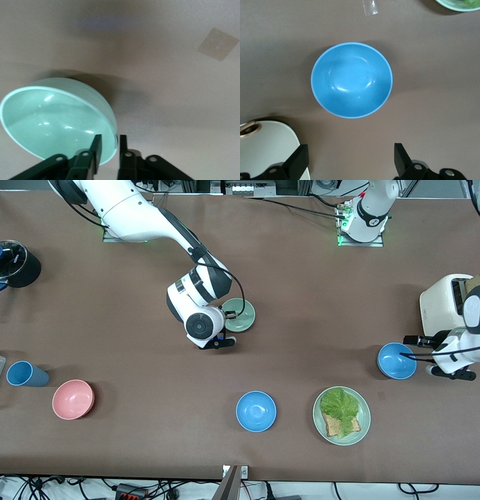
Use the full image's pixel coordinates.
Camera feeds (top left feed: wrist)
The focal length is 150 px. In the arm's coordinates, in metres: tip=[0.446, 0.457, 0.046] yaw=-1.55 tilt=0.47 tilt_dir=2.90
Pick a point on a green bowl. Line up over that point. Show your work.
Green bowl: at (52, 120)
Spot straight below the gripper: (113, 132)
Error right in the picture ≈ -0.090 m
Error up in the picture ≈ -0.006 m (measured in the arm's xy plane; from this camera angle, the point appears above the landing spot)
Picture right, in the arm's axes = (cos(yaw), sin(yaw)) = (cos(-1.55), sin(-1.55)) = (0.021, -1.000)
Picture up, in the arm's axes = (-sin(yaw), cos(yaw)) = (1.000, 0.021)
Move = error right × picture right + error up × picture up = -0.090 × (0.021, -1.000) + (-0.006) × (1.000, 0.021) = (-0.008, 0.090) m
New position = tip + move = (0.446, 0.457) + (-0.008, 0.090) = (0.438, 0.547) m
Distance to move = √((-0.008)² + 0.090²) = 0.090 m
Lined up before moving (within 0.02 m)? 0.090 ≥ 0.02, so no
